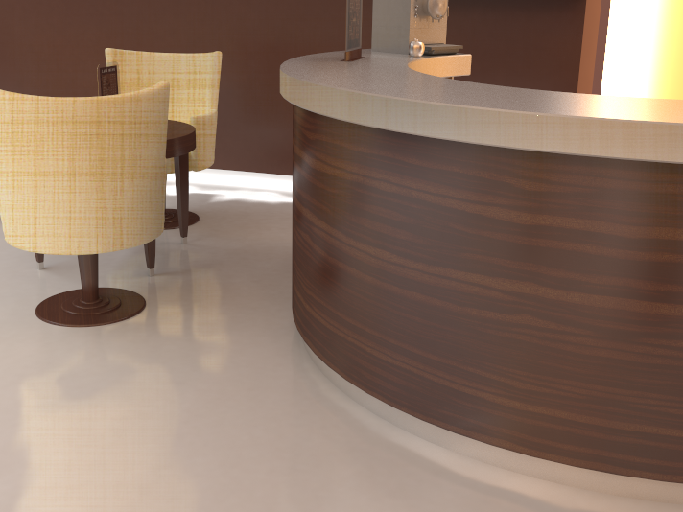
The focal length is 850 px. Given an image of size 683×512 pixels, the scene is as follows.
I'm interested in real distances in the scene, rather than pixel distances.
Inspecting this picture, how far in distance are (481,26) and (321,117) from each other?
2.64m

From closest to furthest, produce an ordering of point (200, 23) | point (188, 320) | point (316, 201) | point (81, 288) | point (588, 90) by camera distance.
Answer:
point (316, 201) < point (188, 320) < point (81, 288) < point (588, 90) < point (200, 23)

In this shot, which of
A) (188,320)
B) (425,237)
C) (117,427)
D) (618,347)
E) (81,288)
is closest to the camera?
(618,347)

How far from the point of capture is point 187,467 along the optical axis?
2580mm

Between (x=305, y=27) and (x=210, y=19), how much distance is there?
2.32 ft

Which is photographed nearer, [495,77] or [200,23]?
[495,77]

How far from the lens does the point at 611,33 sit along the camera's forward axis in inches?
218

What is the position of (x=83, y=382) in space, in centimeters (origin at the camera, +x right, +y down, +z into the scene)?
(-94, 46, 311)

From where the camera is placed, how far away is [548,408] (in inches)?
96.5

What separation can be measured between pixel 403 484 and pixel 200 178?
4.25m

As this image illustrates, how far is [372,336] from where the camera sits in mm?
2802

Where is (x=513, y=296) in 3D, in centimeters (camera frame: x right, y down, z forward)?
(49, 12, 241)

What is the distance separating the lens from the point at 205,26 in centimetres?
595

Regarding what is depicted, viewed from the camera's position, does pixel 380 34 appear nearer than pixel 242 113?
Yes

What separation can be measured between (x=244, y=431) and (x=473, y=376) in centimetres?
78

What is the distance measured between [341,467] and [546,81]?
10.4ft

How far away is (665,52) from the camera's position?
5.27 m

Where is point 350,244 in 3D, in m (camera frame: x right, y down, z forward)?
(0.03, -0.04, 2.82)

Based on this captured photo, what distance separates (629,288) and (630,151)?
1.25 feet

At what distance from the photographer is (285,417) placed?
289 centimetres

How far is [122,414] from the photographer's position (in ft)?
9.46

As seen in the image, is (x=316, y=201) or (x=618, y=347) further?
(x=316, y=201)

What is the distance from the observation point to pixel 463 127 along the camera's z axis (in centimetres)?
231
